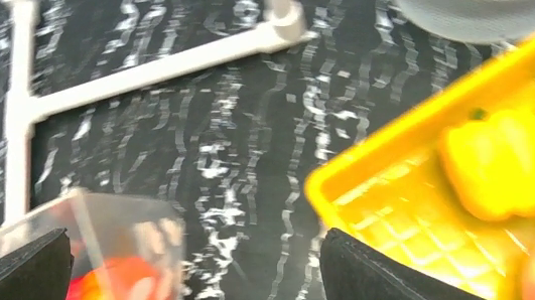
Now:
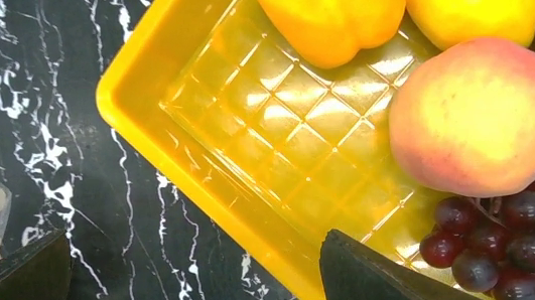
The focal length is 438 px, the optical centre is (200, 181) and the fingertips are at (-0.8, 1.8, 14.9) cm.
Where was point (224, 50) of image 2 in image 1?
[393, 185]
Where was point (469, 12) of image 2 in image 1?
out of view
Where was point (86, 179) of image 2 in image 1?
[251, 240]
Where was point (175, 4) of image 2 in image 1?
[384, 144]
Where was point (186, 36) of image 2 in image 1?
[371, 167]
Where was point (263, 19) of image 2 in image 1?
[436, 174]
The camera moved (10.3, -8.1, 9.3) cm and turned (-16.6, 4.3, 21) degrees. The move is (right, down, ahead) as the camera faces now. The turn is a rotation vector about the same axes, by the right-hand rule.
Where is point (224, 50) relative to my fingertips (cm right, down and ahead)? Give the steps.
Same point in image 1: (393, 185)
Lens distortion: small
Without the rotation = (393, 185) rotated by (16.6, -4.3, -21) degrees = (331, -8)
Disparity in x = 331 - 224 = 107 px
Pixels from centre = 331 - 200 = 131 px
Depth = (focal length * move right - pixels from centre * move ahead) / disparity = (438 * 10.3 - 131 * 9.3) / 107 = (4511.4 - 1218.3) / 107 = 3293.1 / 107 = 30.8 cm
Right of the camera = (x - centre x) * depth / focal length = (224 - 200) * 30.8 / 438 = 1.7 cm
Down from the camera = (y - centre y) * depth / focal length = (50 - 181) * 30.8 / 438 = -9.2 cm
Offset = (right, down, depth) - fingertips = (1.7, -9.2, 30.8) - (-0.8, 1.8, 14.9) = (2.5, -11.0, 15.9) cm
Between the fingers? no
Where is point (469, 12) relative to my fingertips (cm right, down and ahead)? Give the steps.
Same point in image 1: out of view, so can't triangulate
Depth ~ 20.8 cm
Right of the camera = (x - centre x) * depth / focal length = (469 - 200) * 20.8 / 438 = 12.8 cm
Down from the camera = (y - centre y) * depth / focal length = (12 - 181) * 20.8 / 438 = -8.0 cm
Offset = (right, down, depth) - fingertips = (12.8, -8.0, 20.8) - (-0.8, 1.8, 14.9) = (13.6, -9.8, 5.9) cm
Between the fingers? no
